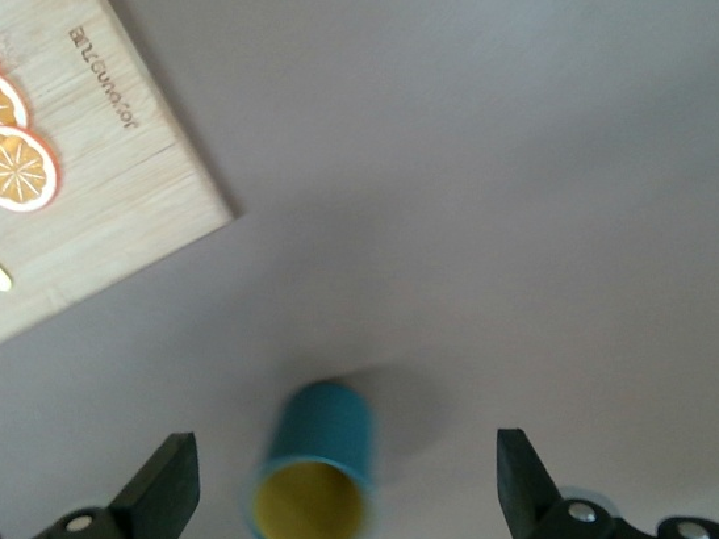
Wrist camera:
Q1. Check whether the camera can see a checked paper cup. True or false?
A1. false

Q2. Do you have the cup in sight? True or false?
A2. true

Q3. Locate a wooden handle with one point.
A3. The camera can't see the wooden handle from here.

